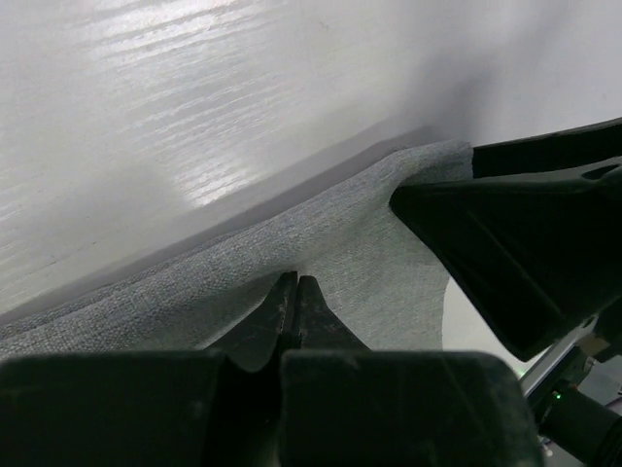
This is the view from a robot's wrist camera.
[INFO] Distance (the napkin at (369, 243), point (550, 88)): 6.3 inches
[INFO] lens-to-napkin at (369, 243) distance: 7.1 inches
[INFO] point (604, 116) camera depth: 11.2 inches
